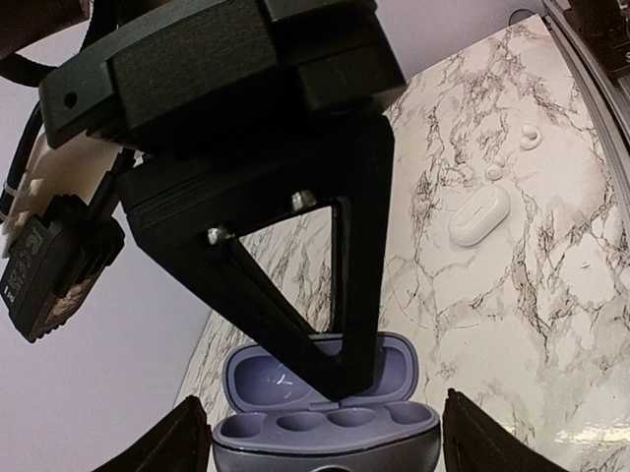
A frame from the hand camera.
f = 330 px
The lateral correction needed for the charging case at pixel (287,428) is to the left.
